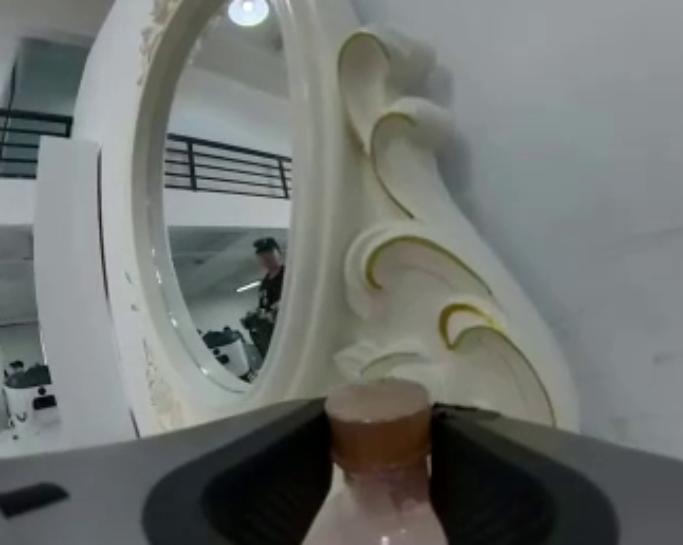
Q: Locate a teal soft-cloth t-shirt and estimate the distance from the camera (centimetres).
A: I'd need a view that shows the teal soft-cloth t-shirt, and this one doesn't.
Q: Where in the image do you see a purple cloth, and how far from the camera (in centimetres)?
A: The camera can't see the purple cloth from here.
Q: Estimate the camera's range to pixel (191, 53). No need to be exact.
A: Approx. 48cm.
